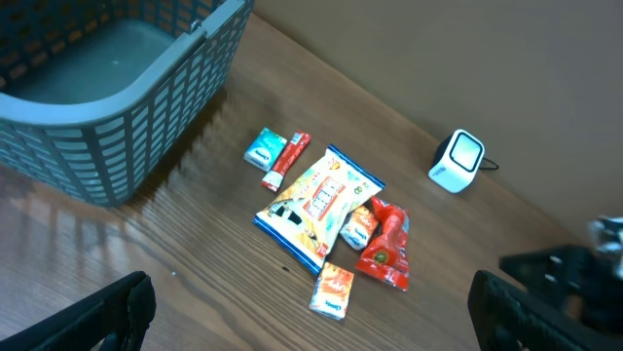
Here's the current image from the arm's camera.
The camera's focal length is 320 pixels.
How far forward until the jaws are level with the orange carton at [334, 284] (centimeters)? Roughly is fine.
30 cm from the fingertips.
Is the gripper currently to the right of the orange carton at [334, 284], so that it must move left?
no
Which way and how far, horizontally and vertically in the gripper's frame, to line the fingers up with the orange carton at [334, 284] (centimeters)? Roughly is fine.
Move the gripper 4 cm right and 30 cm down.
